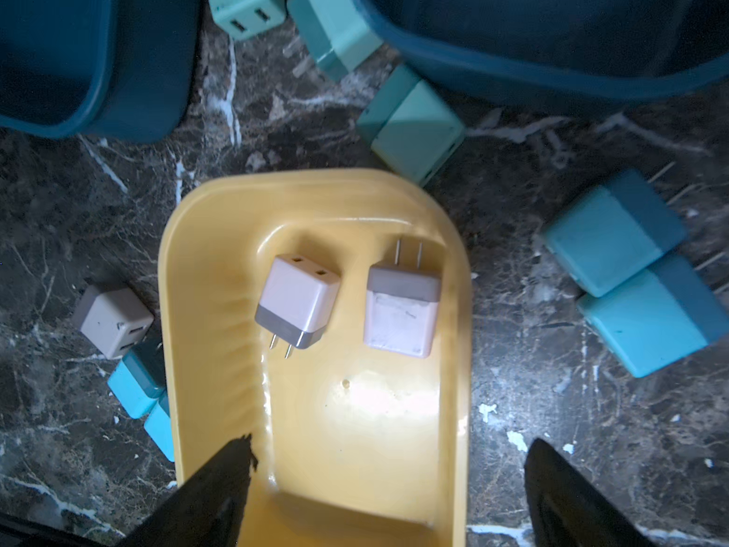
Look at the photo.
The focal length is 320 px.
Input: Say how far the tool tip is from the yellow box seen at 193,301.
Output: 6.1 in
